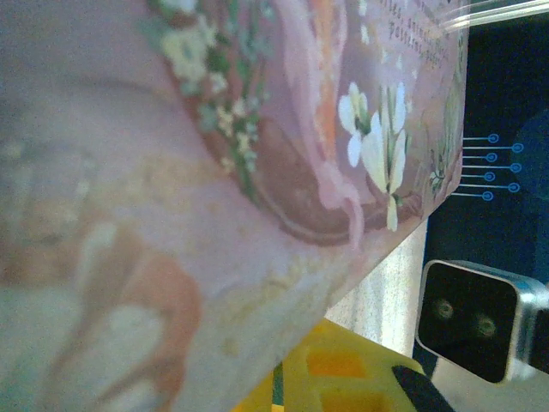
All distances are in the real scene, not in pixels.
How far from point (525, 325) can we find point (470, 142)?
0.620 m

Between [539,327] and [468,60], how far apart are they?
0.706 metres

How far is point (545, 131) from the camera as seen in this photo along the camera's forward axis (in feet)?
1.913

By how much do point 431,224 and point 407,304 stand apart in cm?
20.9

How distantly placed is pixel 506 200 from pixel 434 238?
14.1cm

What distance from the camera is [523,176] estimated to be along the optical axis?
0.592m

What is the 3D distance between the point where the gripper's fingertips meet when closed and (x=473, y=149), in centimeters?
68.3

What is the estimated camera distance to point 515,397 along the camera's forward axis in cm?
12.7

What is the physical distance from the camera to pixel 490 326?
130mm

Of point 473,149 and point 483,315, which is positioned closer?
point 483,315

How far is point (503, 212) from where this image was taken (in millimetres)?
601

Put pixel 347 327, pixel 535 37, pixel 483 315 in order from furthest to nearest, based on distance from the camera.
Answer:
1. pixel 535 37
2. pixel 347 327
3. pixel 483 315

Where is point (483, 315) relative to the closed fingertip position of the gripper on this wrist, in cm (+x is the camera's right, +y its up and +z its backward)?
(8.3, -1.0, -4.1)

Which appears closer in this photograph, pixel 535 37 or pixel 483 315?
pixel 483 315

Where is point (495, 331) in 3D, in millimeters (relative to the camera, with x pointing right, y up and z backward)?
(86, -49, -128)

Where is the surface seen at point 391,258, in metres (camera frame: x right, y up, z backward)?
(0.146, -0.066, -0.414)

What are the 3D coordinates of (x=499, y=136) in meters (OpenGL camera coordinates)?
(0.423, 0.130, -0.620)

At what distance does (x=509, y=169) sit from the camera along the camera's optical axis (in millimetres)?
605

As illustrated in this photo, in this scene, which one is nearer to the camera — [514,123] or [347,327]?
[347,327]

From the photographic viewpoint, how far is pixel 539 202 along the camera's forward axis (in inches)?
22.67

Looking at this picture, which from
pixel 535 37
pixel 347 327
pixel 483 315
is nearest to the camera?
pixel 483 315

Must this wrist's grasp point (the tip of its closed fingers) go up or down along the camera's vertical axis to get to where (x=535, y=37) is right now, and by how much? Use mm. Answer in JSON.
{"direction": "up", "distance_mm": 342}

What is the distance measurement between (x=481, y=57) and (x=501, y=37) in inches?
1.82

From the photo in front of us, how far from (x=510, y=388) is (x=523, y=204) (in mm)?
585

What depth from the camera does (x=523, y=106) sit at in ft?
1.985

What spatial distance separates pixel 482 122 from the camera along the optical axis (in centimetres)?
63.8
